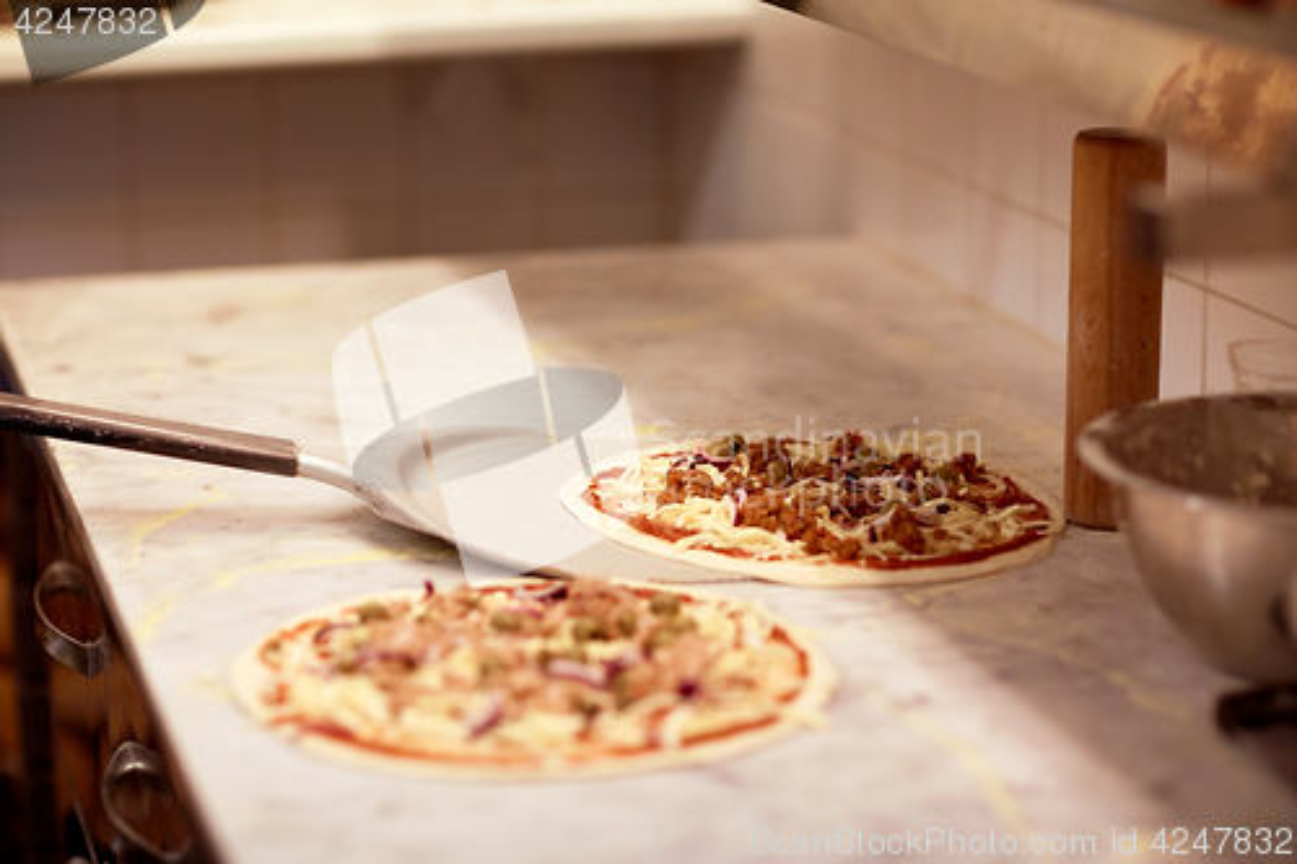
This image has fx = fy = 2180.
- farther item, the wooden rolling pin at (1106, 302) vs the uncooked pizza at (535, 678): The wooden rolling pin
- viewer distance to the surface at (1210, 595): 106 cm
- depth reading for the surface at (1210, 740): 107 cm
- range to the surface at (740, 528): 131 cm
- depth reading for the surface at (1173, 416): 117 cm
